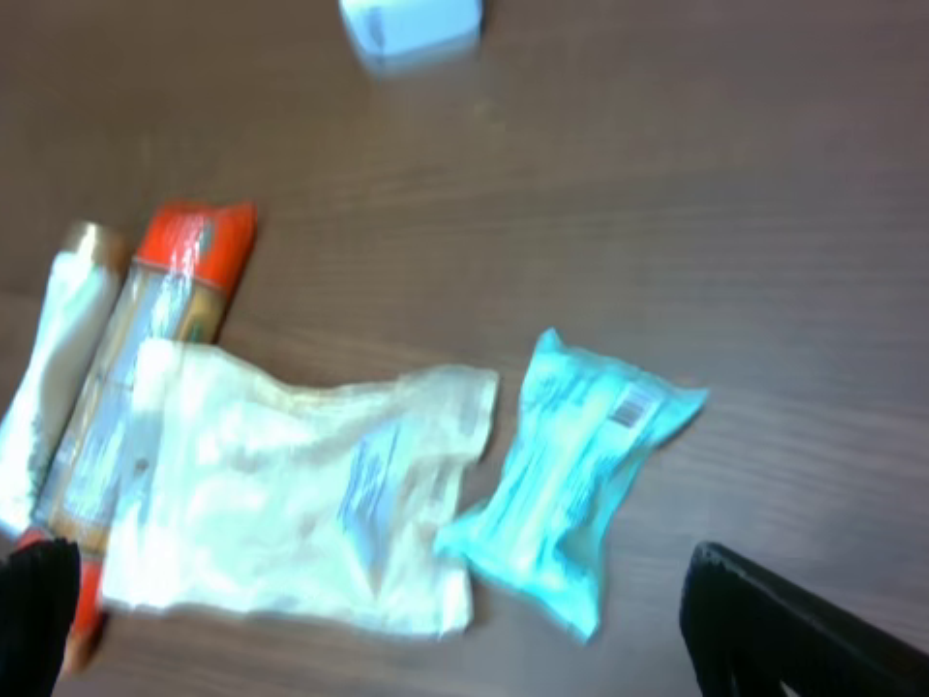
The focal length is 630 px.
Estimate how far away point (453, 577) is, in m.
0.295
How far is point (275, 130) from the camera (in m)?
0.477
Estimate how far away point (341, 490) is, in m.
0.324
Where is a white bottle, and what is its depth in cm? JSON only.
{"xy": [409, 31], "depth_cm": 43.0}
